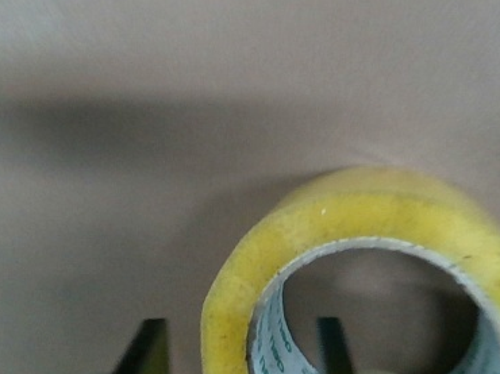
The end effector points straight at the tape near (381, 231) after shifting 4 cm right and 4 cm up.
